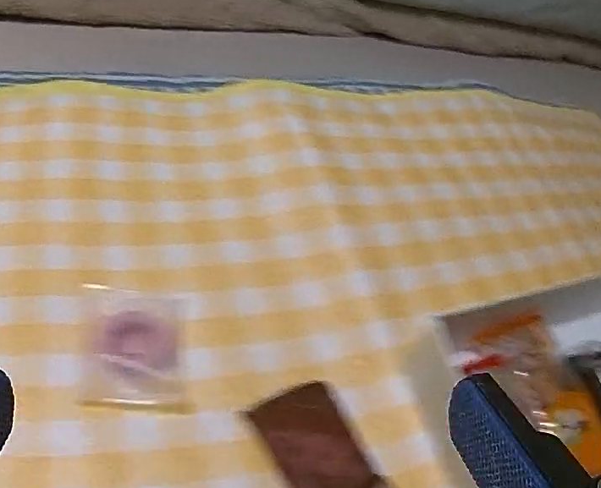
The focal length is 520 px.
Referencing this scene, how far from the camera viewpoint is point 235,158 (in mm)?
393

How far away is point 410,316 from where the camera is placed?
334 millimetres

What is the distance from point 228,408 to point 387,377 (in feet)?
0.314

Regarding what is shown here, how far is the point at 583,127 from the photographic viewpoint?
59.2cm

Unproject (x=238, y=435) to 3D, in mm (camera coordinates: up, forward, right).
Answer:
(-97, 256, -29)

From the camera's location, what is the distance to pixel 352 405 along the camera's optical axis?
0.285 metres

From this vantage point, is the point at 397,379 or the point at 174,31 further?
the point at 174,31

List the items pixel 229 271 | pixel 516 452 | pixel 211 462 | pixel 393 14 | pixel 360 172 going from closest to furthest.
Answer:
pixel 516 452, pixel 211 462, pixel 229 271, pixel 360 172, pixel 393 14

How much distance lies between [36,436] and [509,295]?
1.056 feet

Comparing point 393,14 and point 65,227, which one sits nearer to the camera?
point 65,227

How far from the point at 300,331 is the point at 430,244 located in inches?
5.15

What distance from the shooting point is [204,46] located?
50.3 cm

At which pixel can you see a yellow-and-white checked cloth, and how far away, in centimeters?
(143,208), 33.4 centimeters

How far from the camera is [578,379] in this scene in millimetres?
323

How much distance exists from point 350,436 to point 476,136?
34.3 cm

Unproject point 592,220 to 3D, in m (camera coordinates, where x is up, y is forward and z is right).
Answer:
(0.019, 0.466, 0.290)

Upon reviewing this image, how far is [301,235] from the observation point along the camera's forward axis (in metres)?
0.357

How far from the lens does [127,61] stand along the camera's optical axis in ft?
1.514
